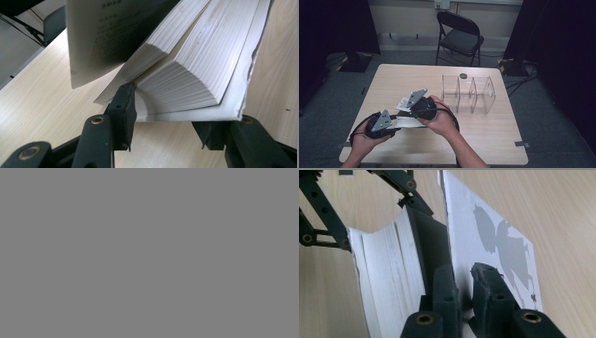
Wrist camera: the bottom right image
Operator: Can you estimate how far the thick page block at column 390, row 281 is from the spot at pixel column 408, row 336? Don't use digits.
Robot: Eight centimetres.
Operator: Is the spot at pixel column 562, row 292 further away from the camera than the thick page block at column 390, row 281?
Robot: Yes.
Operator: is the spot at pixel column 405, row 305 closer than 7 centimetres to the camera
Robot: No.
